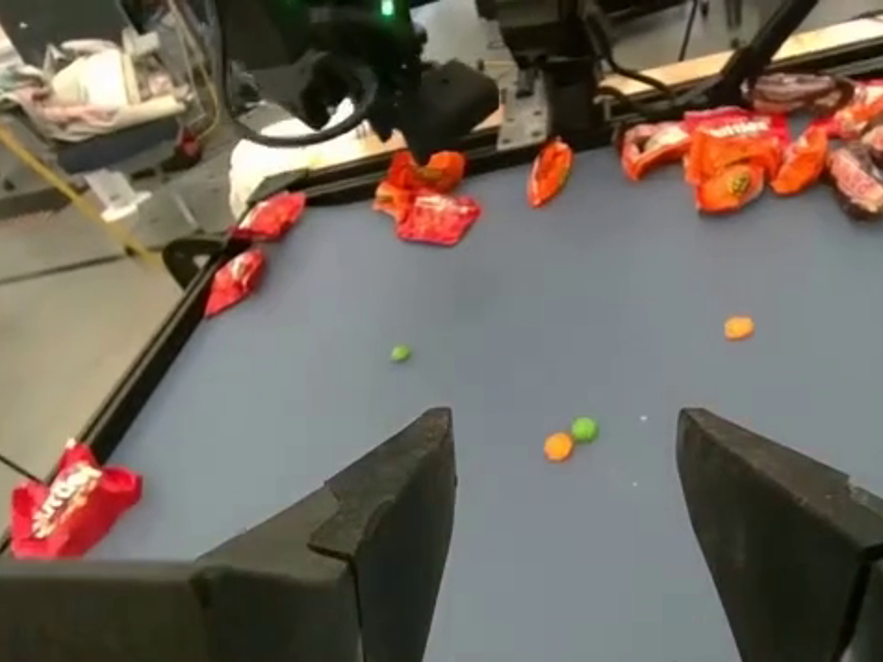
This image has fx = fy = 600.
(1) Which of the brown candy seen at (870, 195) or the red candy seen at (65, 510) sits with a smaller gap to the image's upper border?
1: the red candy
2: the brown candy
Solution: 2
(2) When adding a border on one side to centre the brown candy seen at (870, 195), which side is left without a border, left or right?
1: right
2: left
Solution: 2
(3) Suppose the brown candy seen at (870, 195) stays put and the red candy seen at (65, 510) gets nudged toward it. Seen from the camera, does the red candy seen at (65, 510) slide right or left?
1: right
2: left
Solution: 1
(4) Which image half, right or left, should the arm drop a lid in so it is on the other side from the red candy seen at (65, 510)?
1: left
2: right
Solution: 2
